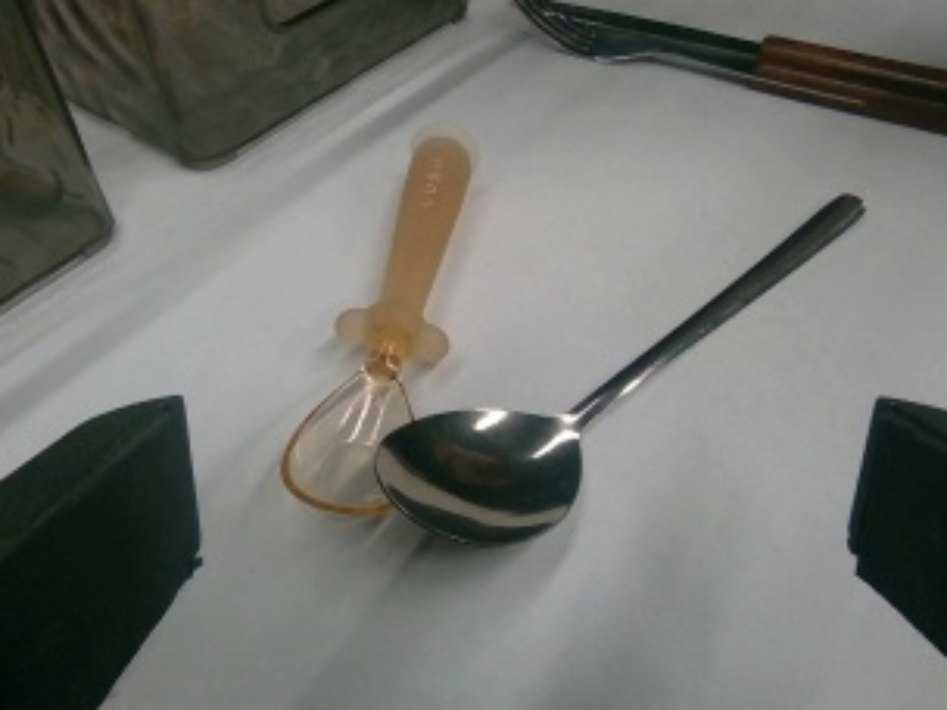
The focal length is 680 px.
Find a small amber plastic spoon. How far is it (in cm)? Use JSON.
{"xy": [362, 412], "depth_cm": 15.6}
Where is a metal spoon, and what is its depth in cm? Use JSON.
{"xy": [478, 468], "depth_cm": 12.7}
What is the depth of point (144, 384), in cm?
16.0
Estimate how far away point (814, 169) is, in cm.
23.1
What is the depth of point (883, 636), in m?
0.132
